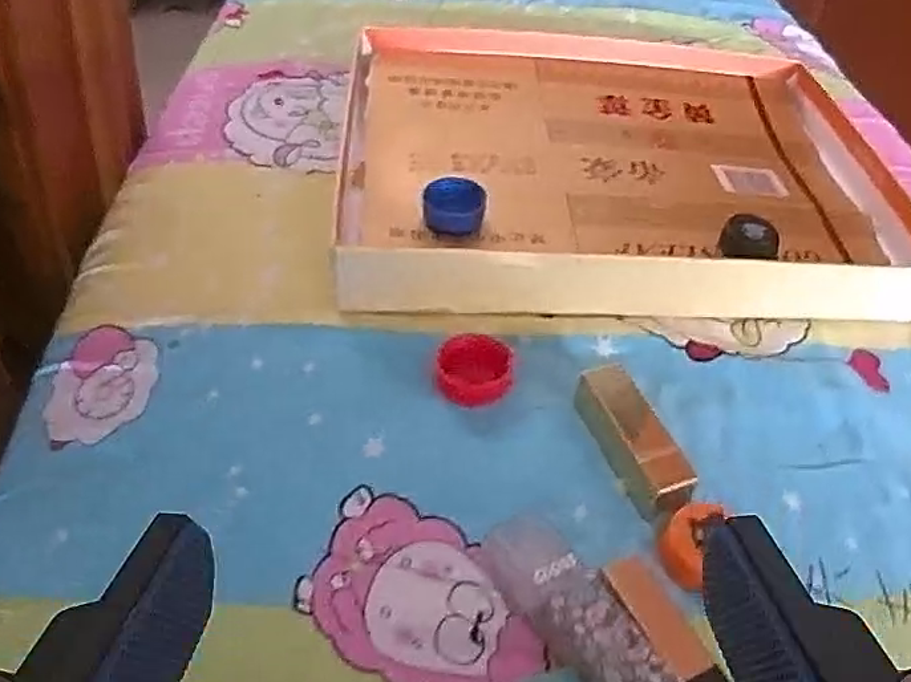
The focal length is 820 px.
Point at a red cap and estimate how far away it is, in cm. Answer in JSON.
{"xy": [474, 366], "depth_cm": 31.9}
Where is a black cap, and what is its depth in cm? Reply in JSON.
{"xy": [749, 234], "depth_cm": 38.4}
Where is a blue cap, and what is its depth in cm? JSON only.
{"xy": [450, 204], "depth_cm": 37.9}
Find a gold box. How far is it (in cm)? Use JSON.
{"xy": [636, 439], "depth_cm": 28.2}
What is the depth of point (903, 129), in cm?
92.1
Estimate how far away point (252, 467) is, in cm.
27.9
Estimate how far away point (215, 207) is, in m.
0.390
